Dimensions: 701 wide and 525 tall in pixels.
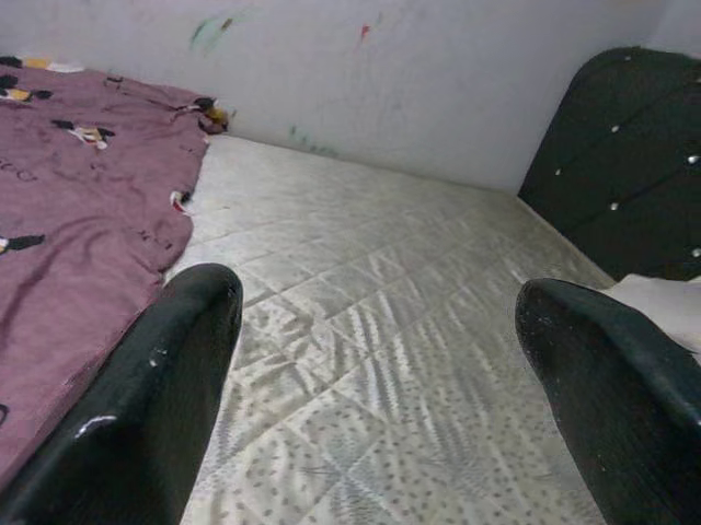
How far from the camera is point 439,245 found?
1084mm

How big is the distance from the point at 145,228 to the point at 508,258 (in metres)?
0.841

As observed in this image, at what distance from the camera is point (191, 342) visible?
0.236 ft

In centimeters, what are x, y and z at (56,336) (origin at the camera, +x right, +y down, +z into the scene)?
(-34.4, 8.8, 51.8)

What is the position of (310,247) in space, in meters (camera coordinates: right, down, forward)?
(-0.086, -0.025, 0.901)

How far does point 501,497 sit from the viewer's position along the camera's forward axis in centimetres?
52.1

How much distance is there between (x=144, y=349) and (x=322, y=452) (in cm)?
48.9

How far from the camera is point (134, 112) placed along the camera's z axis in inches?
45.58

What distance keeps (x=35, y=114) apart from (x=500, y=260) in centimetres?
112.7

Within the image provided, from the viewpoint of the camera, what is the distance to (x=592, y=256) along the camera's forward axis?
1.264 metres

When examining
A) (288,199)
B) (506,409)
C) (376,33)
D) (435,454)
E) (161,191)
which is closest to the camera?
(435,454)

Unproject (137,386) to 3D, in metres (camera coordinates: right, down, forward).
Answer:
(-0.029, 0.017, 0.060)

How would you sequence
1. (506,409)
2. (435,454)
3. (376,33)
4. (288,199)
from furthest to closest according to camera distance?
(376,33) → (288,199) → (506,409) → (435,454)

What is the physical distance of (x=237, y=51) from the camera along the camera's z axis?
126.1cm

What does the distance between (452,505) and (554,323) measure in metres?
0.488

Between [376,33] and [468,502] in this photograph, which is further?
[376,33]

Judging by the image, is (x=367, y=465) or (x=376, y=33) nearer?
(x=367, y=465)

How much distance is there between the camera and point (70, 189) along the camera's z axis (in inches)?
31.65

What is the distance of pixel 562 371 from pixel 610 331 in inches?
0.61

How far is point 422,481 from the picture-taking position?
51.0cm

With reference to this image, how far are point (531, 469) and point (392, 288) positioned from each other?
0.391 m

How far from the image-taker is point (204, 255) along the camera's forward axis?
778mm

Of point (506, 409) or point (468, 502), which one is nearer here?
point (468, 502)
